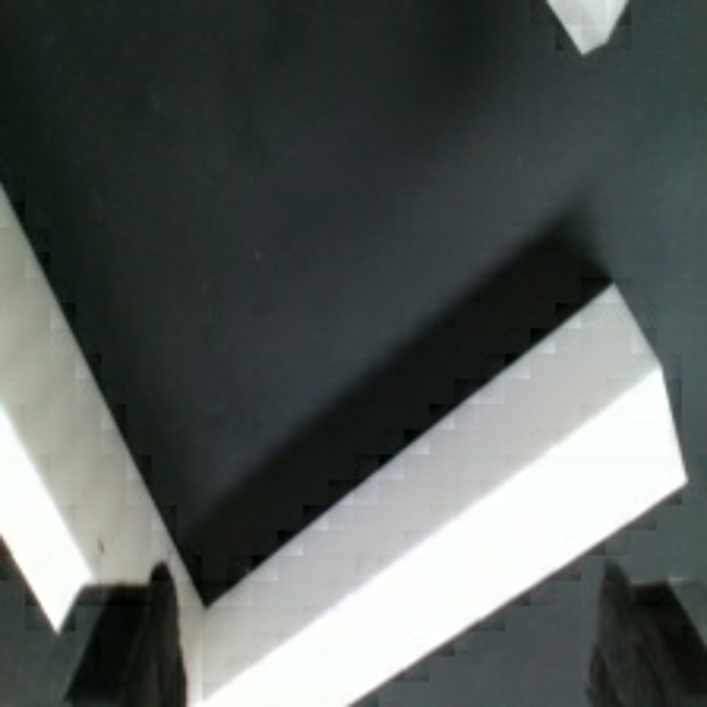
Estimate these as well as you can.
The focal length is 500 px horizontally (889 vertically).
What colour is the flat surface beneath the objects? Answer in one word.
Black

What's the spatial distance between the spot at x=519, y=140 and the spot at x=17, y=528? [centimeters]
15.4 centimetres

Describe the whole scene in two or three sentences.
Pale, straight-edged bar-like pieces lie on a dark surface, with two of them meeting near the lower left and the tip of another pale piece showing at the top right. A dark shadow runs along the upper side of the bar on the right. Dark, blurry gripper fingers are visible at the bottom left and bottom right.

